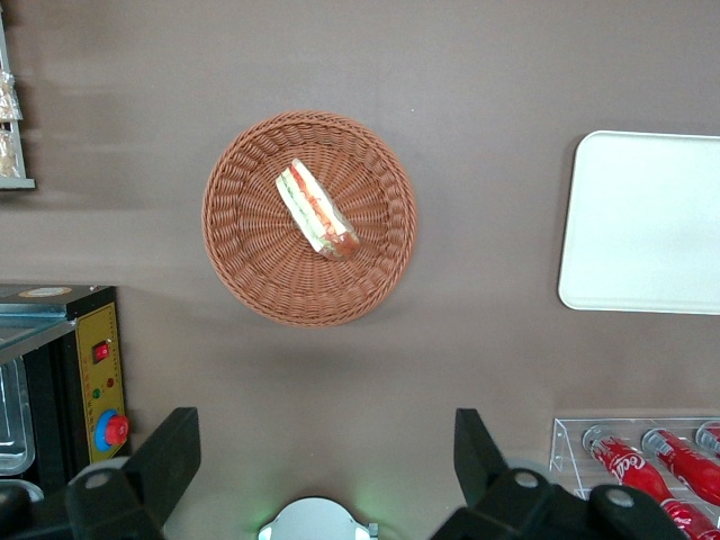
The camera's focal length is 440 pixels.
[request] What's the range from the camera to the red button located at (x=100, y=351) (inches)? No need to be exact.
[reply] It's 24 in away.
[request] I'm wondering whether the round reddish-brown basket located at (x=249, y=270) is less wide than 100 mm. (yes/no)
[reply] No
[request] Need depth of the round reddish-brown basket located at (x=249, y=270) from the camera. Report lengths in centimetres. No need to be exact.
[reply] Depth: 64 cm.
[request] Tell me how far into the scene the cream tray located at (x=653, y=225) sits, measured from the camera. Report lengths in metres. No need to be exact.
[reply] Its depth is about 0.66 m.
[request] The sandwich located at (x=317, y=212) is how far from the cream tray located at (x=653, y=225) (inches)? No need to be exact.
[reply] Just about 20 in.
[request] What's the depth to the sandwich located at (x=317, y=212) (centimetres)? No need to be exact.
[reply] Roughly 54 cm.
